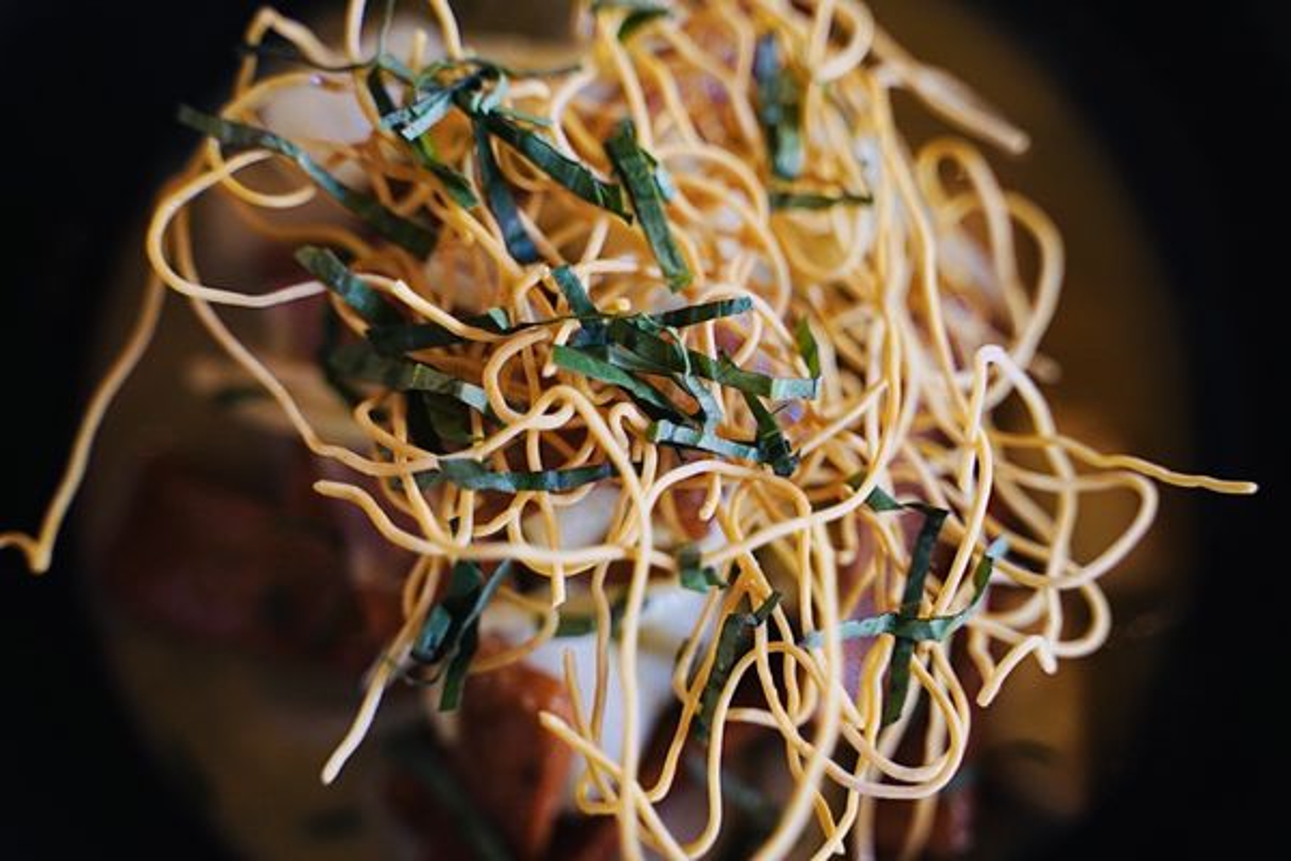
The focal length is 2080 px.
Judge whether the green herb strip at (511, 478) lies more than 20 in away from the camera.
No
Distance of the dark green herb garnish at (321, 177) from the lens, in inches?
11.2
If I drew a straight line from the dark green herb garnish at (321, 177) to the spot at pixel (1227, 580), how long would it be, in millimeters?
179
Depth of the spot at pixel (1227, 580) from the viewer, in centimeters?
36.6
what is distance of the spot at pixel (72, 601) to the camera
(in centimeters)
37.3
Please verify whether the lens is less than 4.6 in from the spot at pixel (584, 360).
No
